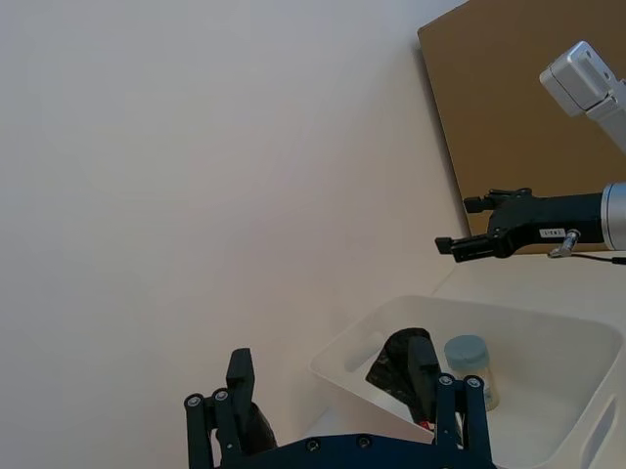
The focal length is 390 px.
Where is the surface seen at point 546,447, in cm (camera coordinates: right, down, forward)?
(24.9, 23.6, 41.0)

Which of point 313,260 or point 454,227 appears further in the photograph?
point 454,227

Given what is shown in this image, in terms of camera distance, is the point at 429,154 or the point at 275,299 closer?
the point at 275,299

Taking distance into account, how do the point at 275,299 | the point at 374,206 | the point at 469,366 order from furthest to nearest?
1. the point at 374,206
2. the point at 275,299
3. the point at 469,366

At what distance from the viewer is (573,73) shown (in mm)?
280

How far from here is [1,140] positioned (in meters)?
0.342

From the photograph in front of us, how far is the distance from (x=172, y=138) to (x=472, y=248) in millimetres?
352

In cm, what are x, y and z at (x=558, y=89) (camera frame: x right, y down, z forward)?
(18.8, -10.7, 29.4)

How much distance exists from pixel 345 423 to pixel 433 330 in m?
0.177

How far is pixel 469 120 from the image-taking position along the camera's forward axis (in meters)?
0.773

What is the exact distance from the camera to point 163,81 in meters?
0.443

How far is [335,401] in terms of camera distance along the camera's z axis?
454mm

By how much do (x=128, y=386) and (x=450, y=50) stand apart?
2.547 ft

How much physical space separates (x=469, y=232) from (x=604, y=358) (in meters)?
0.536

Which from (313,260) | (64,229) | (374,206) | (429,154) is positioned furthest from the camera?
(429,154)

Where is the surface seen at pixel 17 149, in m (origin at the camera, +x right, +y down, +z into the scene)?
(-0.271, -0.072, 0.348)

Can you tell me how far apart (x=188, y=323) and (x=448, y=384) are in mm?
356

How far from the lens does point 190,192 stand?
0.458 meters

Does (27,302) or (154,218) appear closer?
(27,302)

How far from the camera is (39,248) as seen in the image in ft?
1.159

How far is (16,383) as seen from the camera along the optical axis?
33.0 centimetres

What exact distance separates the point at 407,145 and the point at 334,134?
0.211m

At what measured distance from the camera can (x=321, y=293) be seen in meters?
0.586
